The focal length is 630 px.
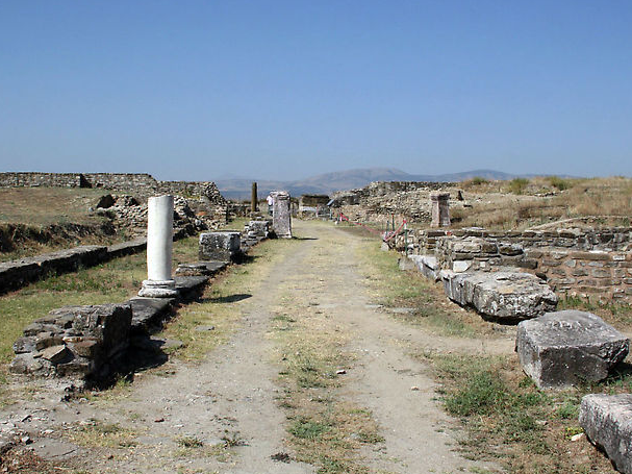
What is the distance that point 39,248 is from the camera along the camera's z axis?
17.4 m

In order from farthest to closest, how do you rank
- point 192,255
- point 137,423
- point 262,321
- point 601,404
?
point 192,255 > point 262,321 > point 137,423 > point 601,404

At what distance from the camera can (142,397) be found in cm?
590

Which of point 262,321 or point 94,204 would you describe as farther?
point 94,204

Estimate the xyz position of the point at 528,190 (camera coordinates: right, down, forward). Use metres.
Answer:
(11.53, -2.52, 34.51)

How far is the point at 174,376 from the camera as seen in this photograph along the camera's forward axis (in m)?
6.61

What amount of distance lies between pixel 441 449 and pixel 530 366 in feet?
6.08

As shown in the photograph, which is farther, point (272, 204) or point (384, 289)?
point (272, 204)

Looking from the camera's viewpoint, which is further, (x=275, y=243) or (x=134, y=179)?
(x=134, y=179)

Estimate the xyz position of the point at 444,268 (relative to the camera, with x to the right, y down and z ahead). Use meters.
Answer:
(2.52, 0.62, 12.44)

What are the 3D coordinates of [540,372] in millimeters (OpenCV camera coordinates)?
(2080, 1254, 5822)

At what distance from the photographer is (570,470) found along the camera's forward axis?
163 inches

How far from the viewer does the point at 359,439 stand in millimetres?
4906

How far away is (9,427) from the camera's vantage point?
4768 millimetres

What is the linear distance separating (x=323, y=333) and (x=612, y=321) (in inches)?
164

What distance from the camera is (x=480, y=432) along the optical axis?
4.99 m

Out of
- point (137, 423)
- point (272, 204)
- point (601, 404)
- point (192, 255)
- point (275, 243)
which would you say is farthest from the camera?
point (272, 204)

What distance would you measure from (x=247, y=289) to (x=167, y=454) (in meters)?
8.16

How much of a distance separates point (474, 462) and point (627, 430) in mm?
1079

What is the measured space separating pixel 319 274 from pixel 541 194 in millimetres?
20464

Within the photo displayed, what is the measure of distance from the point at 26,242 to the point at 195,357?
39.0ft

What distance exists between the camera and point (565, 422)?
16.3 feet

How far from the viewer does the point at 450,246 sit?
40.3ft
